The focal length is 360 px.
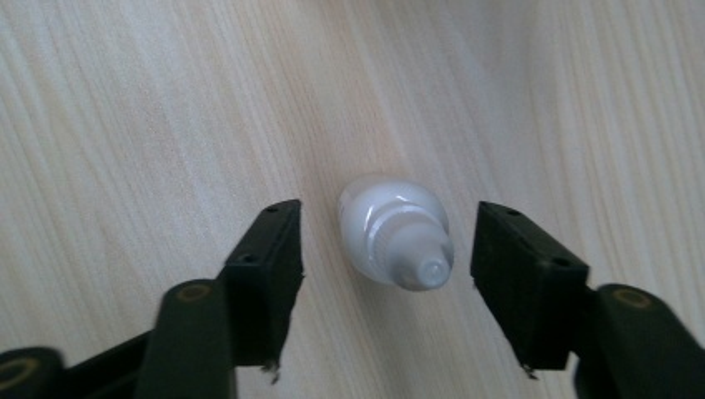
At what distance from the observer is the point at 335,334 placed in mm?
162

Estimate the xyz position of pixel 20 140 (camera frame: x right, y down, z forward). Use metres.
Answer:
(-0.128, -0.023, 0.139)

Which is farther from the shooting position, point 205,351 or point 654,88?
point 654,88

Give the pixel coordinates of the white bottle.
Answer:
(396, 233)

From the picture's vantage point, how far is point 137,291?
15.0 cm

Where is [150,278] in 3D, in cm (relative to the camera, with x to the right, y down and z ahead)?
(-8.4, 3.3, 15.0)

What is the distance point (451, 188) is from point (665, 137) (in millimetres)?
105

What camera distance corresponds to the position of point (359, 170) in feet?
0.506

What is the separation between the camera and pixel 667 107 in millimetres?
164

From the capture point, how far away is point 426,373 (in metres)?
0.169

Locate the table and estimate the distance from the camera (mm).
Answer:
[125,108], 142 mm

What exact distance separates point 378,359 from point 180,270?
3.78 inches

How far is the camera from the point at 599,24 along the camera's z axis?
0.156m

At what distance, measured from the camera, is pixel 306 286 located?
0.158 meters

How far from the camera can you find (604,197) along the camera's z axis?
0.549 feet

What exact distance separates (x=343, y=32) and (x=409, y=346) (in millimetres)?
141

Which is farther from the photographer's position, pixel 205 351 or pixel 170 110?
pixel 170 110

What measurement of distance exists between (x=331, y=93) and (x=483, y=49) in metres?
0.067

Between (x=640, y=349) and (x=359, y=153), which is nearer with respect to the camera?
(x=640, y=349)
